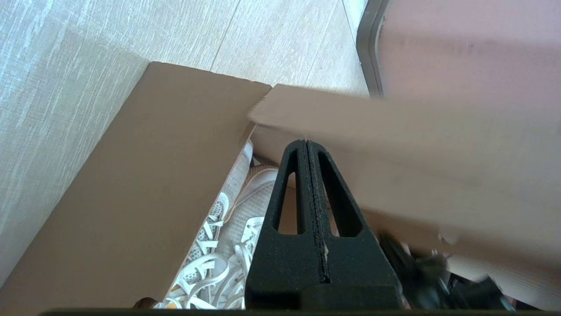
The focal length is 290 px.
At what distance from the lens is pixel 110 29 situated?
20.0 cm

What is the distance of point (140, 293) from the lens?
139 mm

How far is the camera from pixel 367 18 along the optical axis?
656 millimetres

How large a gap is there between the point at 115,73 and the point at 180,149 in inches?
3.73

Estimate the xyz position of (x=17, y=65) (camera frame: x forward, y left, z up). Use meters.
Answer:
(0.162, 0.151, 0.055)

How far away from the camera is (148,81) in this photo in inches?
8.73

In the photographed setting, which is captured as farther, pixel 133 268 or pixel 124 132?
pixel 124 132

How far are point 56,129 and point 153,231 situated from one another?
0.10 meters

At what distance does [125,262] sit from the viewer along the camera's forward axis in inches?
5.91

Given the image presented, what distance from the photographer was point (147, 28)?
22.2 cm

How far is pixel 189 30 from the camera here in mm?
257

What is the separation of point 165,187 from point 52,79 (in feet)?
0.34

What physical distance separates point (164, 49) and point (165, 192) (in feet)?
0.47

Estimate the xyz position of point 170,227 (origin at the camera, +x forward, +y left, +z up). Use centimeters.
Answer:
(15.0, 5.8, -3.4)

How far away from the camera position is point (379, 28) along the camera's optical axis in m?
0.65

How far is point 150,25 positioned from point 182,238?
0.17 metres

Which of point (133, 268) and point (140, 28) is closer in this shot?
point (133, 268)

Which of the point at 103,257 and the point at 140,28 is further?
the point at 140,28

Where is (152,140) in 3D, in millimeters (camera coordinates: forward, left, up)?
(184, 83, 14)

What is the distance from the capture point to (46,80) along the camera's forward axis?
6.91 inches

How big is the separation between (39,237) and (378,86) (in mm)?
760
